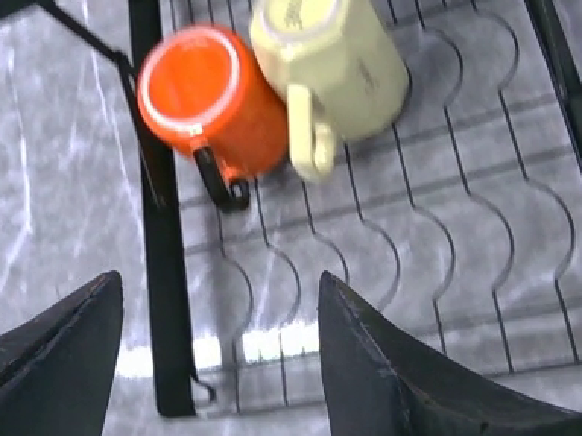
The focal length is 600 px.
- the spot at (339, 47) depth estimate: 0.335 m
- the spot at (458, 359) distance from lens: 0.393 m
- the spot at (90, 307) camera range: 0.117 m
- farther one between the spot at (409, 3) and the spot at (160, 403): The spot at (409, 3)
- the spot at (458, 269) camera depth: 0.406 m
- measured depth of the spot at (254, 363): 0.437 m
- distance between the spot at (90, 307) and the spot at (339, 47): 0.254 m
